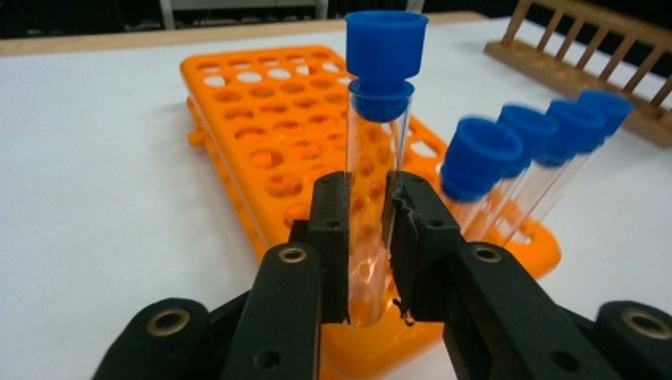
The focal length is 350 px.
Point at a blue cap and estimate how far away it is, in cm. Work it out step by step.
Position in the image: (485, 146)
Edge pixels: (447, 150), (503, 173)
Apparent size = sqrt((503 - 447)**2 + (173 - 150)**2) = 61 px
True size ~ 1.5 cm
Distance = focal length * true size / apparent size = 350 * 1.5 / 61 = 8.6 cm
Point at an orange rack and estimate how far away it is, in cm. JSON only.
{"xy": [267, 102], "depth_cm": 22.0}
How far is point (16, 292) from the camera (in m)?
0.161
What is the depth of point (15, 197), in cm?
20.1
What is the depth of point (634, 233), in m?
0.244
